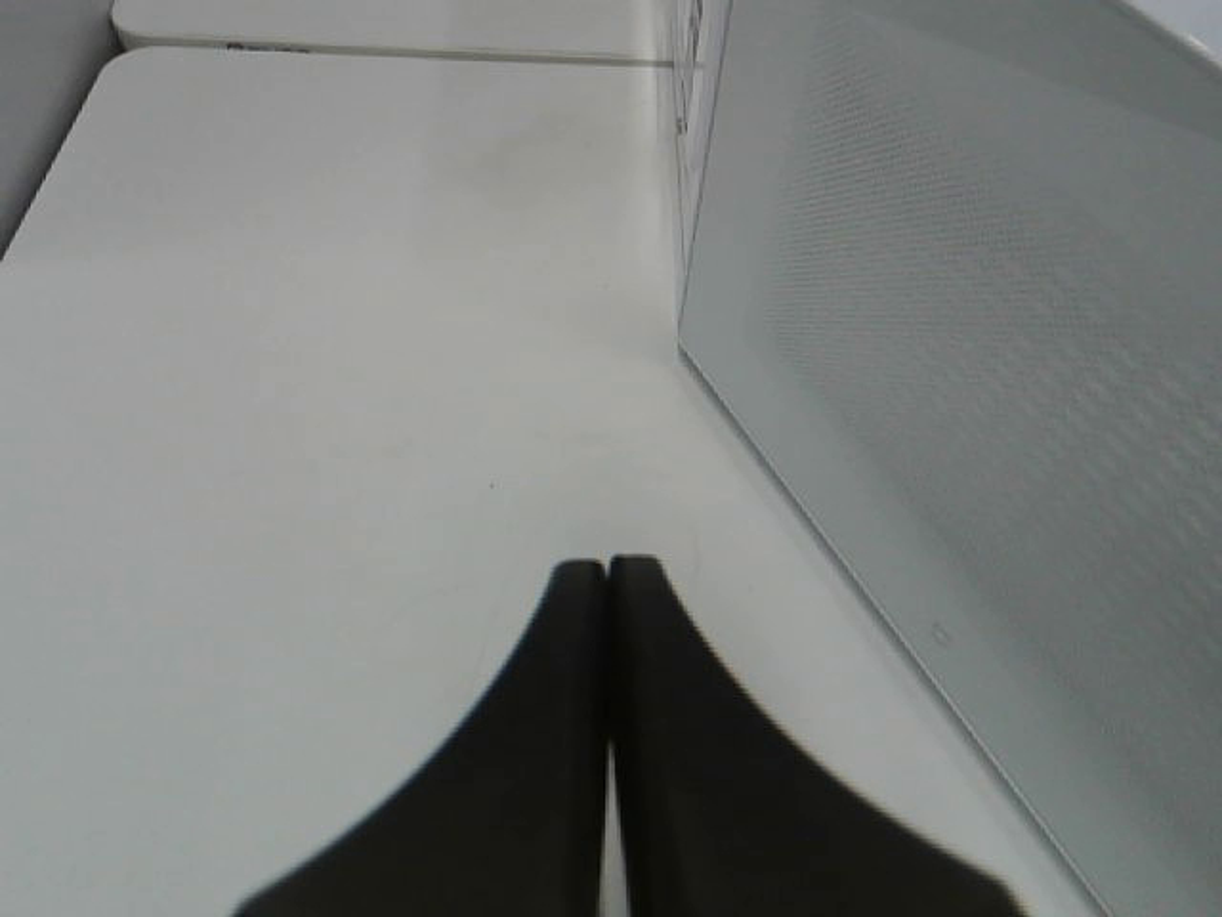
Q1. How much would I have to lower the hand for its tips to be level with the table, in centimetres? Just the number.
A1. 23.5

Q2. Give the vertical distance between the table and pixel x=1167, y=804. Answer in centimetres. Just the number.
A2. 7.9

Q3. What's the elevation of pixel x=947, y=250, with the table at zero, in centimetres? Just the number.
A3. 16.8

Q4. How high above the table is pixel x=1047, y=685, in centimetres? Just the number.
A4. 7.0

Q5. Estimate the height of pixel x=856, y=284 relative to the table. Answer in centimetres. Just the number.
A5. 13.1

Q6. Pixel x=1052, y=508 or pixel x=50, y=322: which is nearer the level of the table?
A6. pixel x=50, y=322

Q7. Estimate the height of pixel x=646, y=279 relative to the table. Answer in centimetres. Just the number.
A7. 0.0

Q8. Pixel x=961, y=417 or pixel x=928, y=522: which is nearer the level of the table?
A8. pixel x=928, y=522

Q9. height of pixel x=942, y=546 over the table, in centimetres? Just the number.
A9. 7.3

